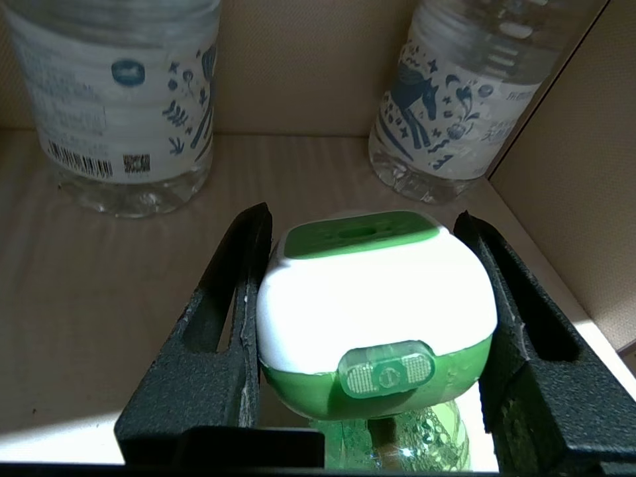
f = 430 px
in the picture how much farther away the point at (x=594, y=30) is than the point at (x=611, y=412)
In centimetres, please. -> 13.5 cm
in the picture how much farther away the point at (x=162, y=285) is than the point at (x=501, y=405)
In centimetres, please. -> 9.0 cm
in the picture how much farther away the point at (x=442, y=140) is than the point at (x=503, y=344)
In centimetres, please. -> 12.7 cm
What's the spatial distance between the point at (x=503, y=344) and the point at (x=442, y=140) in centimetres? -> 14.5 cm
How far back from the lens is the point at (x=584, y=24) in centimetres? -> 19.8 cm
